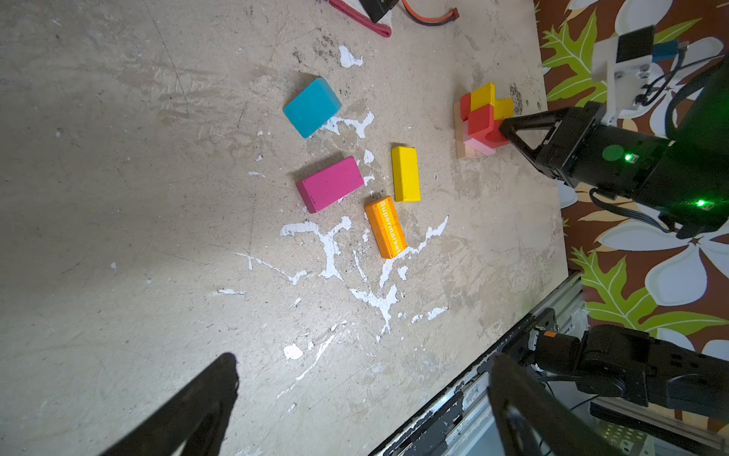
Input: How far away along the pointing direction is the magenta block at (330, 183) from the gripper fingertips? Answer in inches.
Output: Approximately 6.4 in
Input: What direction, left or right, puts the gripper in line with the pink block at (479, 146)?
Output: Right
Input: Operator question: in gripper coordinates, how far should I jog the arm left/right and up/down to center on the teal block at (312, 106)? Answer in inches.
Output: 1.6 in left, 2.9 in up
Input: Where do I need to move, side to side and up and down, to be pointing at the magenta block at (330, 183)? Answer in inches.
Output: 1.1 in left, 0.6 in up
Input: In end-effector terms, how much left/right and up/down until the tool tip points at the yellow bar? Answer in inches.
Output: 2.0 in right, 0.2 in up
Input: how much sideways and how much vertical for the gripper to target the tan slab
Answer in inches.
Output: 5.5 in right, 2.0 in up
